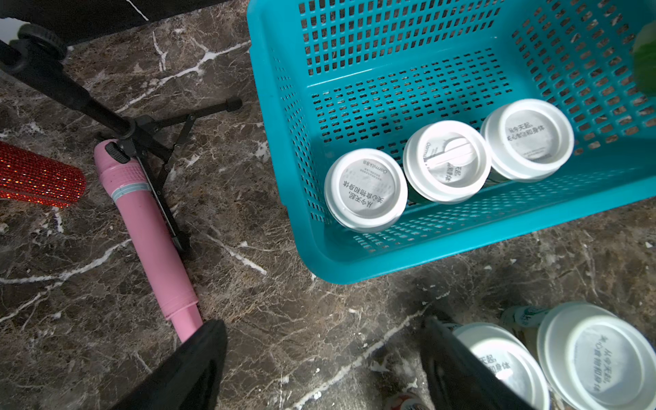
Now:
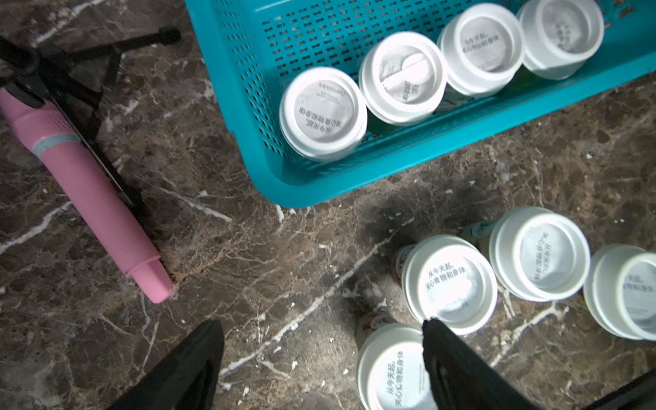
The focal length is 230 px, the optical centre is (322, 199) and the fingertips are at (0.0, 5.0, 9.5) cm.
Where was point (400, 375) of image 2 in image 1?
out of view
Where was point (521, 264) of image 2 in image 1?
[576, 370]
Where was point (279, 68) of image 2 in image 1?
[323, 136]
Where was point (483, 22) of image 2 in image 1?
[528, 113]
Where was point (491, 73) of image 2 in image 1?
[538, 163]
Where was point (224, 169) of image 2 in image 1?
[265, 223]
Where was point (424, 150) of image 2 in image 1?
[467, 238]
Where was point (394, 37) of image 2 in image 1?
[439, 123]
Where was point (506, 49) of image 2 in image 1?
[553, 139]
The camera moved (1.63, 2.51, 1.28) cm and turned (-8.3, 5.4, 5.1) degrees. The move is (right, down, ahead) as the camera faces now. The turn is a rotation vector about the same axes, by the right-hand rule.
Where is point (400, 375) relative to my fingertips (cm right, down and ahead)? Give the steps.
Same point in image 1: out of view, so can't triangulate
Depth ~ 17.7 cm
Right of the camera ~ 6.0 cm
Down from the camera ~ 12.7 cm
From the fingertips = (right, down, depth) - fingertips = (6.0, 12.7, 17.7) - (0.0, 5.0, 9.5) = (6.0, 7.7, 8.2) cm
If I closed now, would that point be between the fingertips? no
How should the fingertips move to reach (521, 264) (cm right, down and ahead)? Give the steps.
Same point in image 1: (576, 370)
Lens distortion: small, but non-square pixels can throw off triangulation
Depth ~ 18.6 cm
Right of the camera ~ 16.2 cm
Down from the camera ~ 5.0 cm
From the fingertips = (right, down, depth) - fingertips = (16.2, 5.0, 18.6) - (0.0, 5.0, 9.5) = (16.2, 0.0, 9.1) cm
If I closed now, would that point be between the fingertips? no
